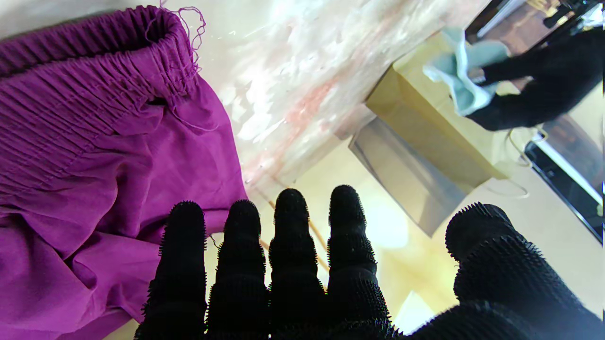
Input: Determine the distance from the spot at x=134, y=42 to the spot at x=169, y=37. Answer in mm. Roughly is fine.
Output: About 17 millimeters.
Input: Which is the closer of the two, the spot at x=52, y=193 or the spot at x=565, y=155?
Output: The spot at x=52, y=193.
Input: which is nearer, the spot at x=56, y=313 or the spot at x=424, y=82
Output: The spot at x=56, y=313.
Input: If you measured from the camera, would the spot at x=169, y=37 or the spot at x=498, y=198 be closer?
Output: The spot at x=169, y=37.
